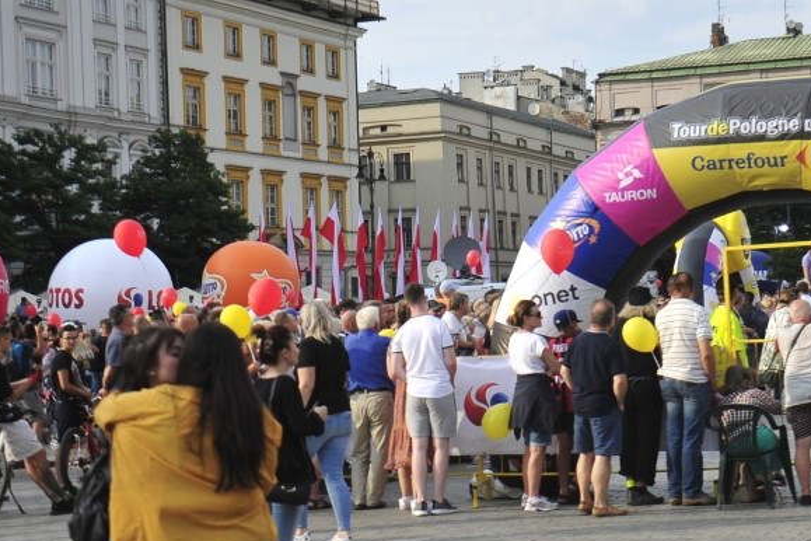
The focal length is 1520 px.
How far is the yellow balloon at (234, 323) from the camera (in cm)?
1338.3
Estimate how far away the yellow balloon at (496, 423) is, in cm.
1362.5
